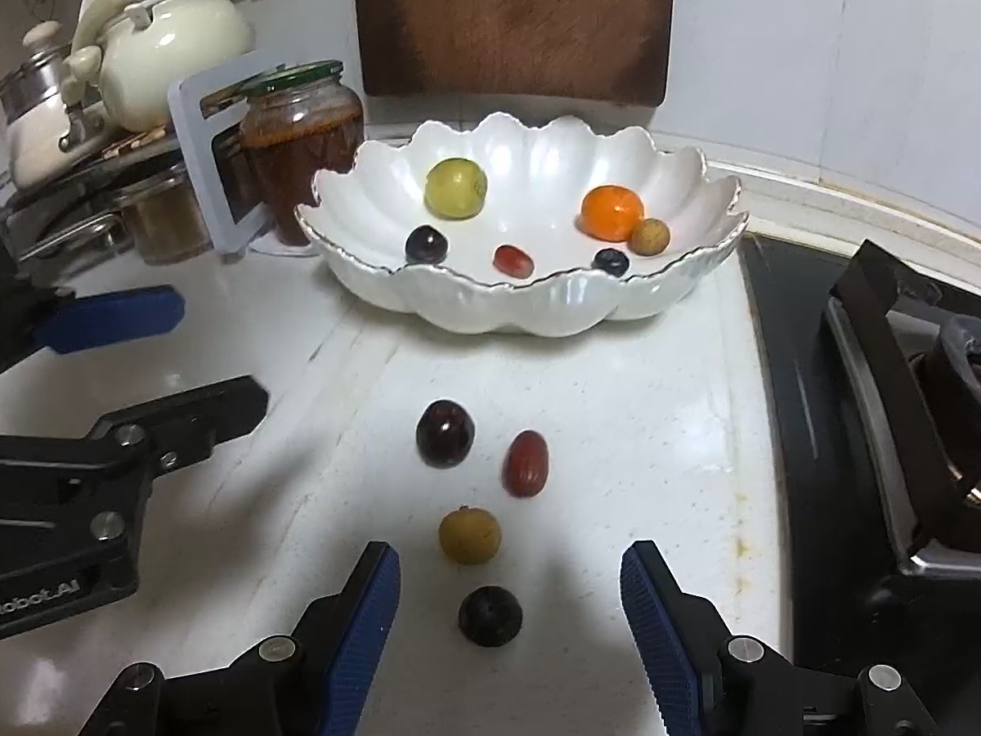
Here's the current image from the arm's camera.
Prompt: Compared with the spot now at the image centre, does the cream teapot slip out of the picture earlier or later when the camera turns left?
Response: later

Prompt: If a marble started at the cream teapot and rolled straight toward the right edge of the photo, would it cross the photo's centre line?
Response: yes

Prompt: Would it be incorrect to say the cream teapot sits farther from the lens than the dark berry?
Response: no

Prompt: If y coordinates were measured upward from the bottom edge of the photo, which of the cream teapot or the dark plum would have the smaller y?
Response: the dark plum

